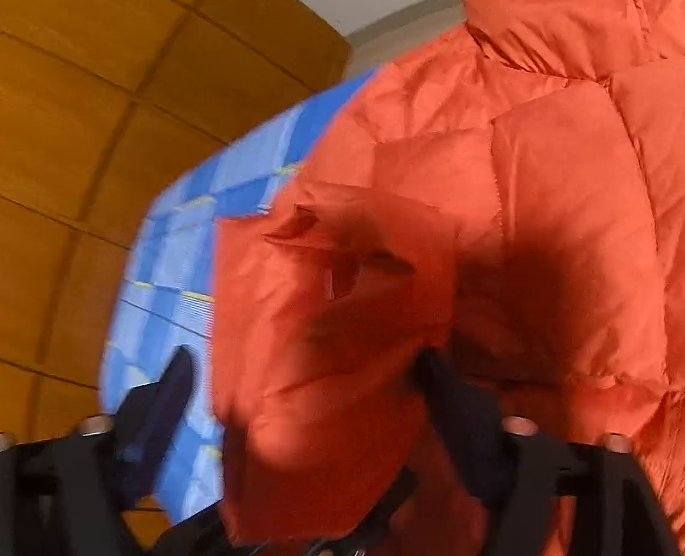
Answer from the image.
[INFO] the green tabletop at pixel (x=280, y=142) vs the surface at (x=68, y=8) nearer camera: No green tabletop in this image.
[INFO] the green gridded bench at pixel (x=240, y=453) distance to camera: Green gridded bench not visible.
